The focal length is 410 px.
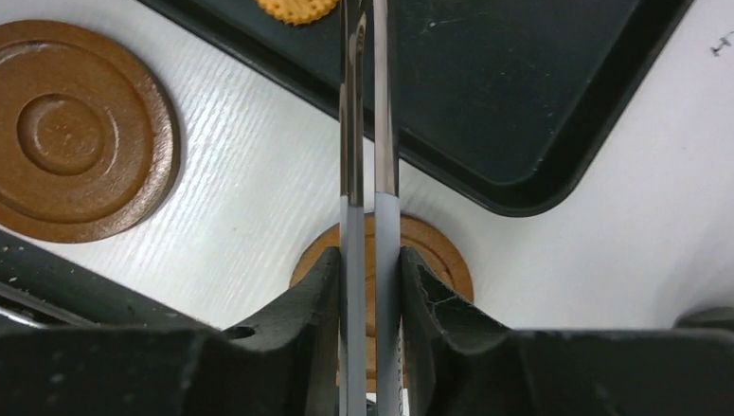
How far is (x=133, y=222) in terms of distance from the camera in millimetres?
216

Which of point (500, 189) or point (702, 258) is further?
point (702, 258)

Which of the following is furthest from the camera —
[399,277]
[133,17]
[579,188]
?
[579,188]

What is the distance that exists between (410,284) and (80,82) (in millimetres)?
199

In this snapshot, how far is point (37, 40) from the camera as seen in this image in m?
0.20

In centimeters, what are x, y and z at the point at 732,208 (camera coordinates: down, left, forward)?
(0.1, -23.8, 25.9)

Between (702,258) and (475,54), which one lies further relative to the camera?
(702,258)

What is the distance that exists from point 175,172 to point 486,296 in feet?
0.64

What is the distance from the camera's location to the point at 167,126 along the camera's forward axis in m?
0.21

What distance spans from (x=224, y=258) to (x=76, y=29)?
0.438ft

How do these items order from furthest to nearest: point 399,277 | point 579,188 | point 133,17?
point 579,188
point 133,17
point 399,277

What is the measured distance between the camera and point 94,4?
20.5 cm

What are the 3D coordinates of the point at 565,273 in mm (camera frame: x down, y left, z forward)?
(42, -126, 256)

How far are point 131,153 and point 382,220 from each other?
15.3 centimetres

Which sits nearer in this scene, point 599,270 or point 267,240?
point 267,240

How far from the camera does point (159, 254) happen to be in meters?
0.23

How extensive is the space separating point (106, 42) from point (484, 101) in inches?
7.76

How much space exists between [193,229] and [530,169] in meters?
0.20

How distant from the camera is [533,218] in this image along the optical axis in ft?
0.81

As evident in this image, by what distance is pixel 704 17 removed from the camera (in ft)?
0.77

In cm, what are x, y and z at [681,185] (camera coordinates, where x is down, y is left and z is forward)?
(-1.4, -20.0, 25.3)

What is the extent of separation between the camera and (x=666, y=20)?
212 mm

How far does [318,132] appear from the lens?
0.744ft
